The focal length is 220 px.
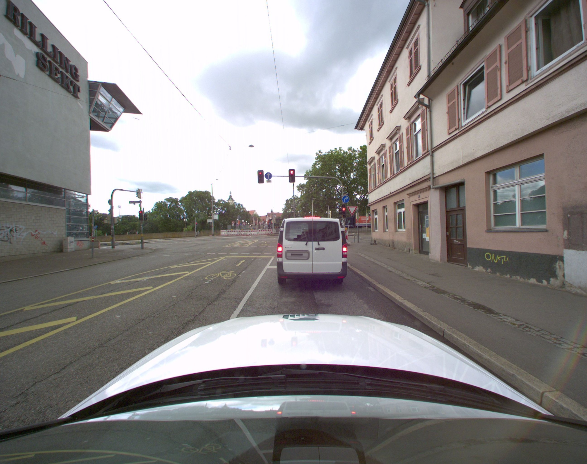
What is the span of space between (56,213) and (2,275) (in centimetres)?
987

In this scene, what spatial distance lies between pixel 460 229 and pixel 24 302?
42.4ft

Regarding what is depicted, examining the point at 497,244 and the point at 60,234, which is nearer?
the point at 497,244

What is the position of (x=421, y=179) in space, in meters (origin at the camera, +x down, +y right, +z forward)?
(-2.33, 5.73, 10.15)

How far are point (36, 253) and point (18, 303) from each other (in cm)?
1460

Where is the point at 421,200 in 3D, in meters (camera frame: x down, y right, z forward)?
(-1.42, 5.89, 10.42)

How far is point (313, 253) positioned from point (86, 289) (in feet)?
20.3

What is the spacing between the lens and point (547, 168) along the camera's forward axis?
514cm

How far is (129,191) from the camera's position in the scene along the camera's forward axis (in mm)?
24486

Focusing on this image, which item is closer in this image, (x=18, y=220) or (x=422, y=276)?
(x=422, y=276)

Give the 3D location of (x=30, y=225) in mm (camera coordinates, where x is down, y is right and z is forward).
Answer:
(-339, -17191, 14103)

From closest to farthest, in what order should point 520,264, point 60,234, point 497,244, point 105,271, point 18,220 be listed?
point 520,264 → point 497,244 → point 105,271 → point 18,220 → point 60,234

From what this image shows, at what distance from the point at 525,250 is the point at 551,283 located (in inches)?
35.6

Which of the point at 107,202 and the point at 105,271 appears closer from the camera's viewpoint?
the point at 105,271

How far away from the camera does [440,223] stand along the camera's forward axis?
8.99 m

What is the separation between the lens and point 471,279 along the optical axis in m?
6.13

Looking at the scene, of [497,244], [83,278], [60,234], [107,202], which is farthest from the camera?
[107,202]

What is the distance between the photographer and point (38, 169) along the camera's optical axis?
1363 cm

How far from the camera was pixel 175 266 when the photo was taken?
9194 mm

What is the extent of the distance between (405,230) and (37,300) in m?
14.5

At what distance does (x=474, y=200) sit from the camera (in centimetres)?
727

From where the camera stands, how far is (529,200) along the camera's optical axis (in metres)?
5.72

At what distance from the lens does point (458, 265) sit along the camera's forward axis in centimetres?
809
